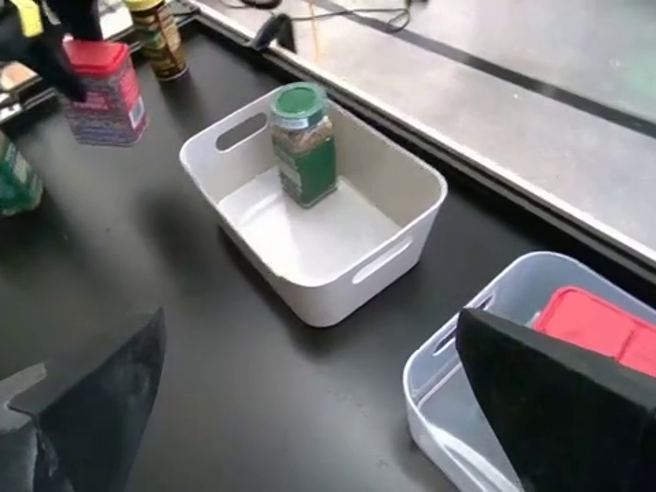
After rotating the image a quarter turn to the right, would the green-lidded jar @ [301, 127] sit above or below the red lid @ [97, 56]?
below
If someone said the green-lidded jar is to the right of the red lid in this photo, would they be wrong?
no
